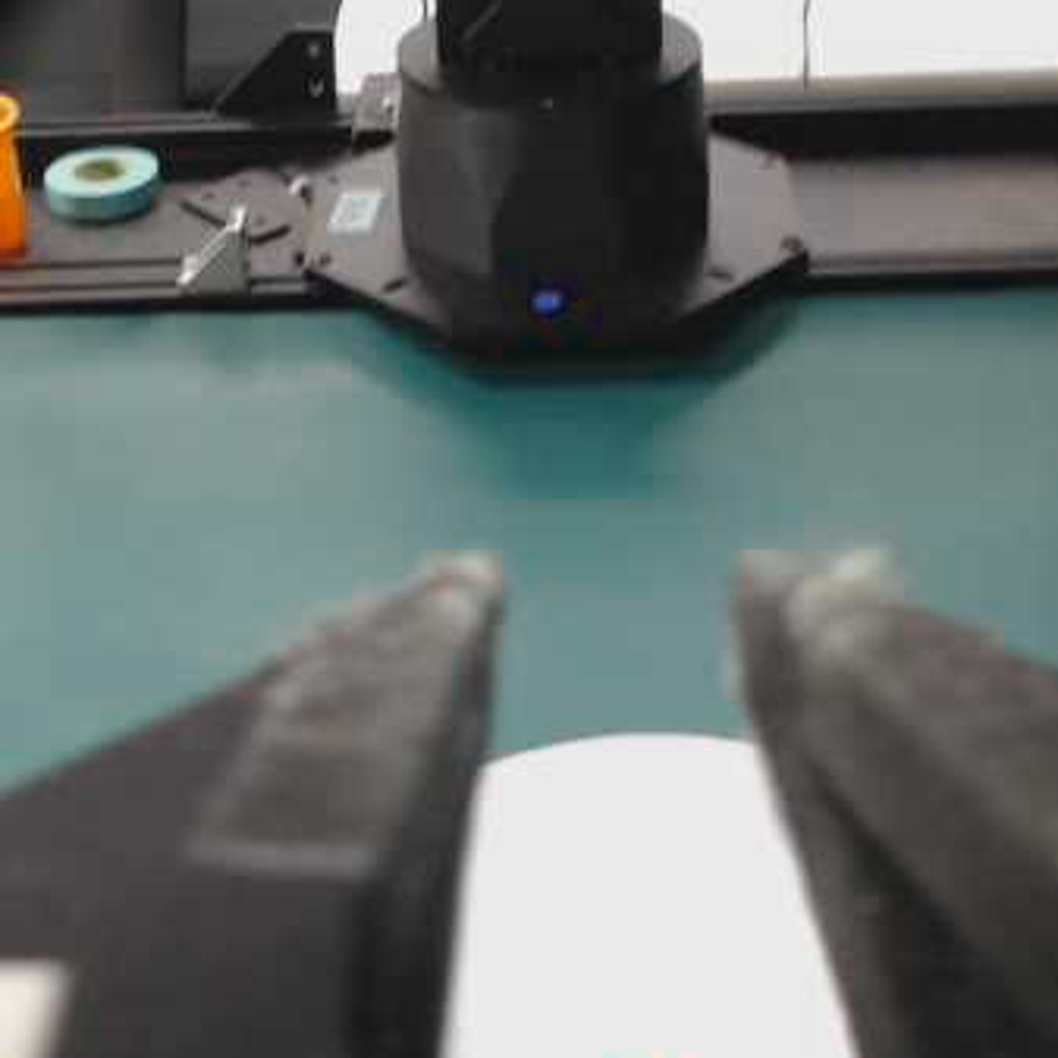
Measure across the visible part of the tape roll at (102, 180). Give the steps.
Physical size ≈ 4.7 cm
Edges: (45, 185), (158, 185)
Apparent size = 158 - 45 = 113 px
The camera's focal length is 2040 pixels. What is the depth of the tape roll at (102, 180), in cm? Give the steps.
Distance = focal length × physical size / apparent size = 2040 × 4.7 / 113 = 84.8 cm
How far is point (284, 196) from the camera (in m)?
0.870
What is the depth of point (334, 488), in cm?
69.3
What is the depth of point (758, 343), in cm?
77.3
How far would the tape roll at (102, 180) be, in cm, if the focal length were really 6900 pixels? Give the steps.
Distance = focal length × physical size / apparent size = 6900 × 4.7 / 113 = 287.0 cm
